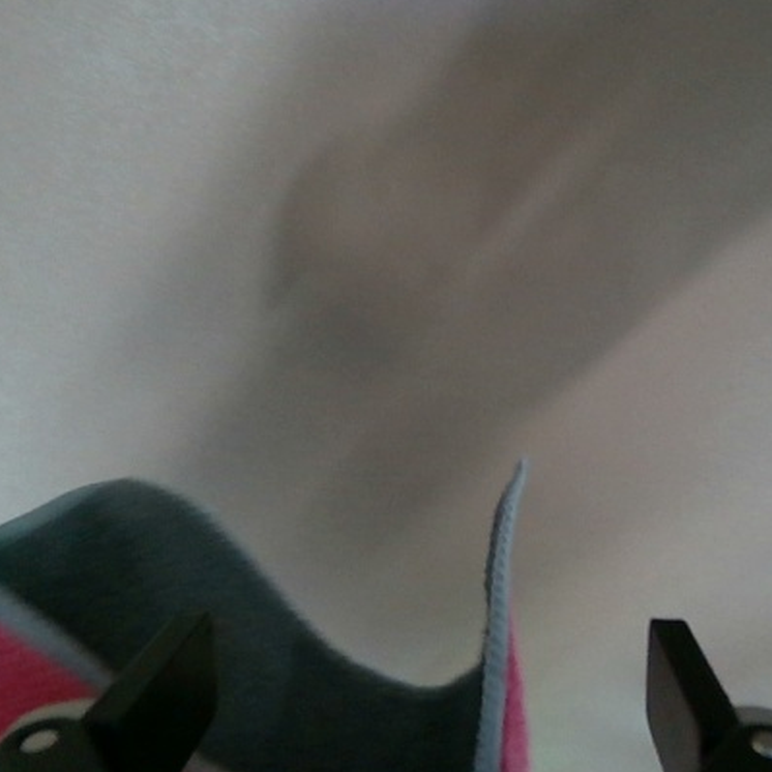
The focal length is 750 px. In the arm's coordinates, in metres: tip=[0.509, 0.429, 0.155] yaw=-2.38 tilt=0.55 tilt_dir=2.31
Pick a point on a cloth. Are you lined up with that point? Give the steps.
Cloth: at (53, 598)
Spot straight below the gripper: (457, 263)
Error right in the image ≈ -0.097 m
Error up in the image ≈ -0.012 m
Image right, in the arm's axes = (cos(yaw), sin(yaw)) = (cos(-2.38), sin(-2.38)) = (-0.724, -0.690)
Image up, in the arm's axes = (-sin(yaw), cos(yaw)) = (0.690, -0.724)
Move = error right × image right + error up × image up = -0.097 × (-0.724, -0.690) + (-0.012) × (0.690, -0.724) = (0.062, 0.076) m
New position = tip + move = (0.509, 0.429) + (0.062, 0.076) = (0.571, 0.505) m
Distance to move = √(0.062² + 0.076²) = 0.098 m
Lined up (within 0.02 m)? 0.098 ≥ 0.02, so no
